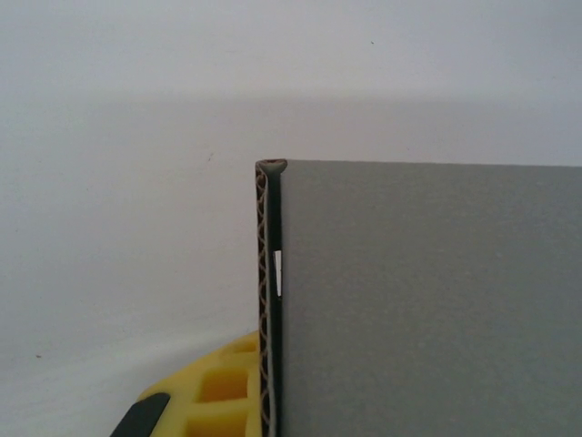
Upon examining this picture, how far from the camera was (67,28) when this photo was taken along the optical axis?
8.89 inches

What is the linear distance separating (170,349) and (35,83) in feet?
0.563

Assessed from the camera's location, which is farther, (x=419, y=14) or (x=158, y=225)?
(x=419, y=14)

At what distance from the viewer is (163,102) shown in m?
0.225

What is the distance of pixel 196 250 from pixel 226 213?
0.093 ft

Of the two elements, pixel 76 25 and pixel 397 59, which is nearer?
pixel 76 25

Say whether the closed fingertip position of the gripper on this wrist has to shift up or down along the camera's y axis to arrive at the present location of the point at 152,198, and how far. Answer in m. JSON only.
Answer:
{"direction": "up", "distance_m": 0.046}

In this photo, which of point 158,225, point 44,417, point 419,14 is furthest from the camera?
point 419,14

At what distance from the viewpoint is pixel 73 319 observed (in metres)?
0.169

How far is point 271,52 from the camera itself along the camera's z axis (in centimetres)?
26.7

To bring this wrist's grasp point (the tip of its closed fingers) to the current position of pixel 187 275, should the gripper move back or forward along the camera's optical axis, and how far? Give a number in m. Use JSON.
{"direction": "forward", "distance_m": 0.098}

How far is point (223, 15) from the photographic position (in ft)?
0.876

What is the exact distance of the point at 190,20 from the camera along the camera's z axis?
0.257 metres

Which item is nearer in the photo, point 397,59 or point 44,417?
point 44,417

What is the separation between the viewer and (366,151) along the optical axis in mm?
258

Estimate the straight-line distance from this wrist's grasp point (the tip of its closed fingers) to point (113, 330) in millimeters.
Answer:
119

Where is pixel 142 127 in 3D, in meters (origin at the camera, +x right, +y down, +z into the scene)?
(-0.088, -0.055, 0.215)

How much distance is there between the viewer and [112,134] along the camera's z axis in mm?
208

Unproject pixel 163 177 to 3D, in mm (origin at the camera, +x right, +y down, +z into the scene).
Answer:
(-72, -24, 207)

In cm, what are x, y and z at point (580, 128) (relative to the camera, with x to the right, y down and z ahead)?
(28.8, -8.8, 34.6)

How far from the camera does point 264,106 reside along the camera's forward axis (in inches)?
9.70

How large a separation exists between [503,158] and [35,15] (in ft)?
1.172

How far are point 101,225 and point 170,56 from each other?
12.6 cm

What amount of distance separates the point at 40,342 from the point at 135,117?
0.432 ft

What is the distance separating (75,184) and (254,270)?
10.8 centimetres

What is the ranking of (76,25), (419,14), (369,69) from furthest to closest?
(419,14), (369,69), (76,25)

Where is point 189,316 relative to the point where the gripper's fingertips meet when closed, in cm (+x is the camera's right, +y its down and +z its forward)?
(-5.3, 1.6, 9.1)
